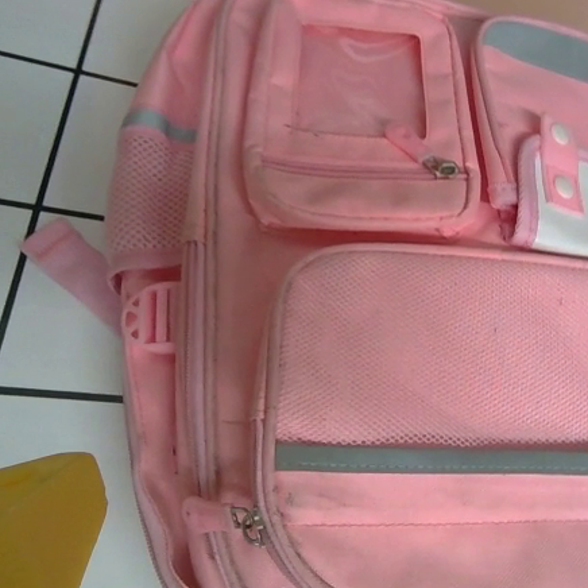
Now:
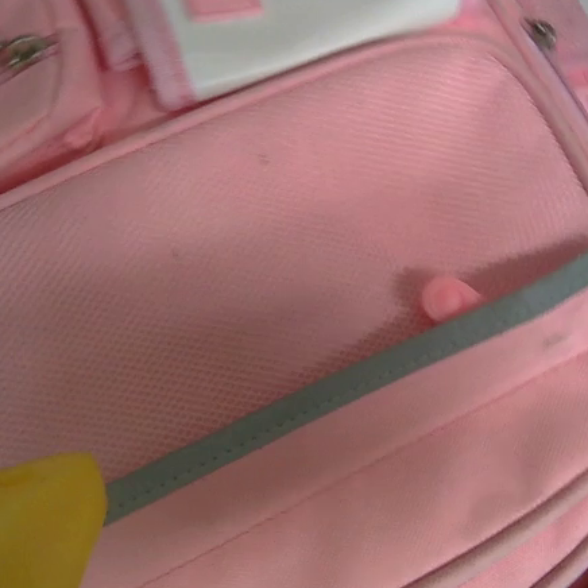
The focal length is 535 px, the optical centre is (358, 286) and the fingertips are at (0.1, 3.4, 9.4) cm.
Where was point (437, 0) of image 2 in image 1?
out of view
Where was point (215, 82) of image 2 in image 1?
[544, 242]
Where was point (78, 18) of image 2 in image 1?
[478, 165]
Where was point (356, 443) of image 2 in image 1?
[563, 502]
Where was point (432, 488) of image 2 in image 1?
out of view
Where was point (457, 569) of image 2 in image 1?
out of view
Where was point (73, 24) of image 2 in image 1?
[476, 168]
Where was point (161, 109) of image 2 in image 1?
[506, 241]
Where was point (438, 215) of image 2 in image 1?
out of view
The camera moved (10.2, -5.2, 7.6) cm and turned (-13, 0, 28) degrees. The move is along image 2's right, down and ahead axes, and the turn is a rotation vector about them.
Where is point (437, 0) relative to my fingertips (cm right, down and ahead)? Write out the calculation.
Match in image 1: out of view, so can't triangulate
Depth: about 18.7 cm
Right of the camera = (x - centre x) * depth / focal length = (437 - 358) * 18.7 / 535 = 2.8 cm
Down from the camera = (y - centre y) * depth / focal length = (0 - 286) * 18.7 / 535 = -10.0 cm
From the fingertips = (right, down, depth) - fingertips = (2.8, -10.0, 18.7) - (0.1, 3.4, 9.4) = (2.7, -13.4, 9.3) cm
Between the fingers? no
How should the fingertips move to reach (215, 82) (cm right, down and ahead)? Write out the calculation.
Match in image 1: (544, 242)
Lens distortion: small
Without the rotation = (544, 242) rotated by (13, 0, -28) degrees = (480, 30)
Disparity in x = 480 - 215 = 265 px
Pixels from centre = 480 - 358 = 122 px
Depth = (focal length * move right - pixels from centre * move ahead) / disparity = (535 * 10.2 - 122 * 7.6) / 265 = (5457 - 927.2) / 265 = 4529.8 / 265 = 17.1 cm
Right of the camera = (x - centre x) * depth / focal length = (215 - 358) * 17.1 / 535 = -4.6 cm
Down from the camera = (y - centre y) * depth / focal length = (82 - 286) * 17.1 / 535 = -6.5 cm
From the fingertips = (right, down, depth) - fingertips = (-4.6, -6.5, 17.1) - (0.1, 3.4, 9.4) = (-4.7, -9.9, 7.7) cm
Between the fingers? no
